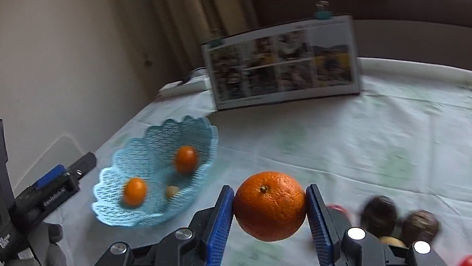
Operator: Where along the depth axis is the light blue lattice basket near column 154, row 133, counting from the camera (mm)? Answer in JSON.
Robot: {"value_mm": 364}
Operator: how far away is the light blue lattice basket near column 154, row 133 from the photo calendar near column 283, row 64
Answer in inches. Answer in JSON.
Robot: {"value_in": 10.3}
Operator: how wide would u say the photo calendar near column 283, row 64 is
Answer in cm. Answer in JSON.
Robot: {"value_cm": 14.1}
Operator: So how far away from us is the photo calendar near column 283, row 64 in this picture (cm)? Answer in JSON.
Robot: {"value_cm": 39.4}
